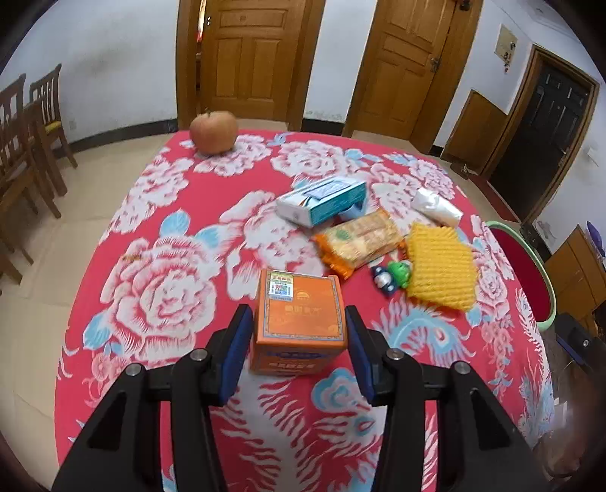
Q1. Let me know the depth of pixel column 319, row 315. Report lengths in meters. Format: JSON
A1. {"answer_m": 0.107}

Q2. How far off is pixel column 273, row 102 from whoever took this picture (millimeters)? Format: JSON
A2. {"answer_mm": 1643}

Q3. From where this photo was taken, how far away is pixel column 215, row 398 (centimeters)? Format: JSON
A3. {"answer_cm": 6.0}

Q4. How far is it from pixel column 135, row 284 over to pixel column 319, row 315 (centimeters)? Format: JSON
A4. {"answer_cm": 15.6}

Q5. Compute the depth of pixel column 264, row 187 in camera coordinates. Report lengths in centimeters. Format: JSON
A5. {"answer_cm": 26.3}

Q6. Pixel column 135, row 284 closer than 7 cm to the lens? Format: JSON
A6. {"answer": false}

